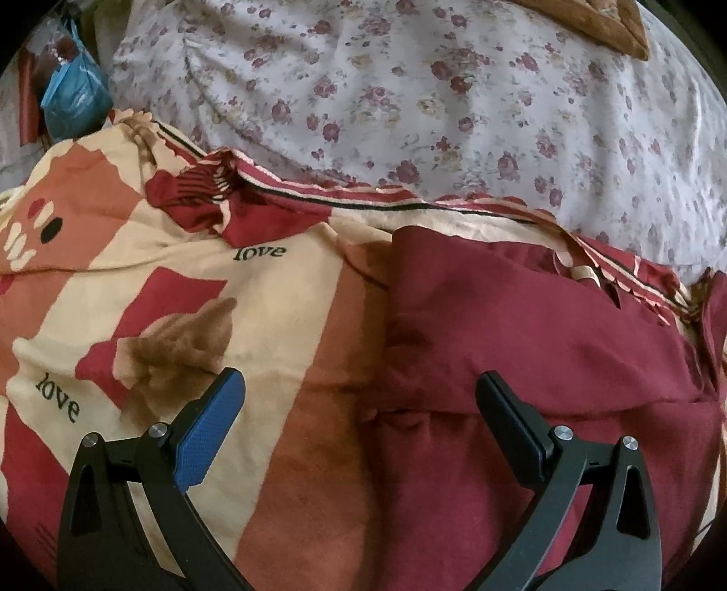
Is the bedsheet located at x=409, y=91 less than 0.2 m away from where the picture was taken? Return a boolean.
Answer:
false
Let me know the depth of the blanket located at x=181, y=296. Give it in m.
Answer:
around 0.202 m
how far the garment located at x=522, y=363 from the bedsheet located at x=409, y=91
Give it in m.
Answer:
around 0.282 m
